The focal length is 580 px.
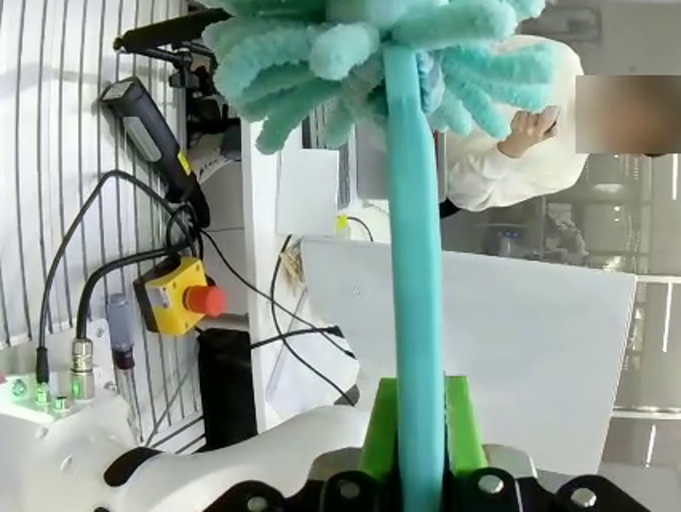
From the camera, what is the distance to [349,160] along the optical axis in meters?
1.003

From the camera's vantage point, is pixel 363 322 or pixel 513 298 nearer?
pixel 513 298

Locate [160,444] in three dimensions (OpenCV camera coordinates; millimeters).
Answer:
(-250, 258, 747)

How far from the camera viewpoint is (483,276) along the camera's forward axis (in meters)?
0.568

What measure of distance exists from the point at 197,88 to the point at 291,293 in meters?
0.315

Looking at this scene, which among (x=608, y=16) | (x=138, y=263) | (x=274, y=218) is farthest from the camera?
(x=608, y=16)

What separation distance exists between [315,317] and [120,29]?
480 mm

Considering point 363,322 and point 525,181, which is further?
point 525,181

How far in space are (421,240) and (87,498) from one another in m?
0.409

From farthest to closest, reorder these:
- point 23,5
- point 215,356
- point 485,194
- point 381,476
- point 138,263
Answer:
point 485,194 > point 215,356 > point 138,263 > point 23,5 > point 381,476

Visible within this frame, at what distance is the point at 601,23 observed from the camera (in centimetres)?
224.3

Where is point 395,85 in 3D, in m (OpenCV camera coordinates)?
(0.010, -0.032, 0.105)

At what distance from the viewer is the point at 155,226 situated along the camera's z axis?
0.723 m

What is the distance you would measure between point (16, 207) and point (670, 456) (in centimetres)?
280.9

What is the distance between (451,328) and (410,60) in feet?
1.844

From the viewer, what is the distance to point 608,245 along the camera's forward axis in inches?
93.32

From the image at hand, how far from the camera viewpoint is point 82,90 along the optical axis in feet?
1.944

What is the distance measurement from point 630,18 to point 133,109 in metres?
2.339

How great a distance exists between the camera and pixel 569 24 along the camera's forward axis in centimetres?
230.0

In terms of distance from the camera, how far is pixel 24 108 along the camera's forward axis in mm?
520

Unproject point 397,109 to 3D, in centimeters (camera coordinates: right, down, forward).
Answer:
(1.0, -2.7, 10.6)

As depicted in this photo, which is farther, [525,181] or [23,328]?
[525,181]

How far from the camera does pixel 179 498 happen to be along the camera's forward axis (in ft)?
1.236
